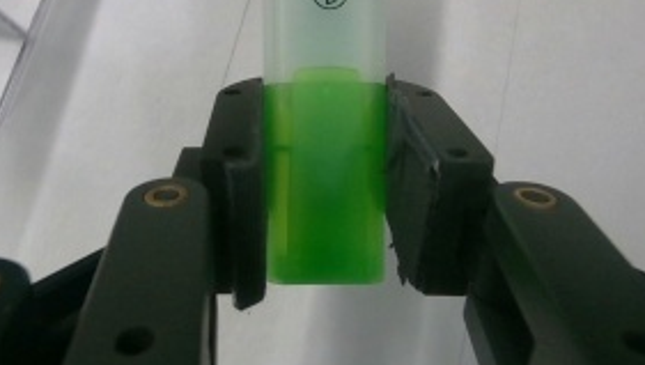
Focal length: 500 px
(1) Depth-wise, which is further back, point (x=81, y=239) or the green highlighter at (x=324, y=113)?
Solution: Point (x=81, y=239)
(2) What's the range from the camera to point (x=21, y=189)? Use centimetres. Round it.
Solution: About 17 centimetres
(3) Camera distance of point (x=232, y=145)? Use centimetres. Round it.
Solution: About 8 centimetres
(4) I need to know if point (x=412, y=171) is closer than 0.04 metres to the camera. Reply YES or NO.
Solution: NO
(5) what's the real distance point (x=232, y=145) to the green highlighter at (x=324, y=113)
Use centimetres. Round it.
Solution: About 2 centimetres
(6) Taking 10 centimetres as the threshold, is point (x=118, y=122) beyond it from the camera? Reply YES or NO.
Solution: YES
